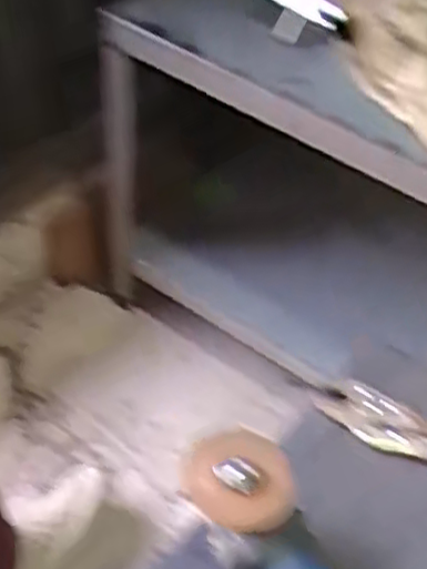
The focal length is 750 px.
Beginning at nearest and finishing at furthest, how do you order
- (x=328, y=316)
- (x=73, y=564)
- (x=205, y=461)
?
(x=205, y=461) → (x=73, y=564) → (x=328, y=316)

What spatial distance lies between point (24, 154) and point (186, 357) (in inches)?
16.55

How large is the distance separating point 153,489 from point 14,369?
1.100 feet

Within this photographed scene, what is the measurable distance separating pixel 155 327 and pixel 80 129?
35.9cm

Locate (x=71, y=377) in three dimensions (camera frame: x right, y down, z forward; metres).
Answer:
(-0.242, 0.159, 1.274)

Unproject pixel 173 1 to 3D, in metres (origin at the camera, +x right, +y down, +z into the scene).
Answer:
(-0.049, -0.345, 0.968)

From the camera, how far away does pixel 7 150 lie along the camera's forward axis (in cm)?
112.5

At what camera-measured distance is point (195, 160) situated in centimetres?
114.2

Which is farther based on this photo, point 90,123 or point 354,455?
point 90,123

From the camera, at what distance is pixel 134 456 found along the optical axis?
1.14 m

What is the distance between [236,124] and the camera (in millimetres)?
1063

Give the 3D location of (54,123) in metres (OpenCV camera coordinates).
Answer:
(-0.232, -0.233, 1.131)

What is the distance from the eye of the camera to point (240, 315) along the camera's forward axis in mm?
1280

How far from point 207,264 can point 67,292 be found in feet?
0.87

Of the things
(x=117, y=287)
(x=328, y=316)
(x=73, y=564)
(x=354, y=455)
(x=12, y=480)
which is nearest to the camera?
(x=354, y=455)

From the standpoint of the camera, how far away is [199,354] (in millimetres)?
1292

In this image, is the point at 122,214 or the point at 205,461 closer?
the point at 205,461

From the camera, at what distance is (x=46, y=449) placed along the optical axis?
112.9 cm

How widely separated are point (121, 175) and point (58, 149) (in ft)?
0.35

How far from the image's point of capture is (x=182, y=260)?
4.148ft

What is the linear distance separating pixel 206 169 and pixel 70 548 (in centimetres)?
58.3

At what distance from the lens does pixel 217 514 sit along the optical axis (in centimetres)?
58.1

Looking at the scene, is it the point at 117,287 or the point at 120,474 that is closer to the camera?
the point at 120,474
